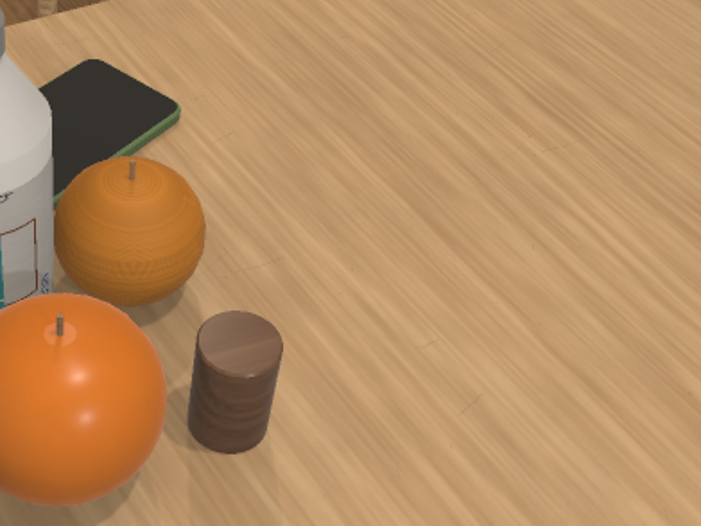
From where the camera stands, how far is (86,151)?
58.7 cm

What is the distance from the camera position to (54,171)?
0.57 meters

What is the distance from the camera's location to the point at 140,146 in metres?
0.60

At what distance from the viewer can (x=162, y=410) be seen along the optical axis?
0.43 metres

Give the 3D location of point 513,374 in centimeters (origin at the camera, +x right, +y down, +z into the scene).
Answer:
(7.5, 5.2, 54.0)

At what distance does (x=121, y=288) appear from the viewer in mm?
492

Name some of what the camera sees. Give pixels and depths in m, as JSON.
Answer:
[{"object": "cylinder", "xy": [233, 381], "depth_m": 0.444}]

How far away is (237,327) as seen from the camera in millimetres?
459

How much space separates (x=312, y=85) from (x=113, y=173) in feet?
0.69

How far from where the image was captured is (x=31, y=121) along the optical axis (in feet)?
1.43

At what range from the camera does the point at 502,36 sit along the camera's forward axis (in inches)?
29.38

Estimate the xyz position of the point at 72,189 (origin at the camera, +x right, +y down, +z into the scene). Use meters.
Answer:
(-0.124, -0.033, 0.497)
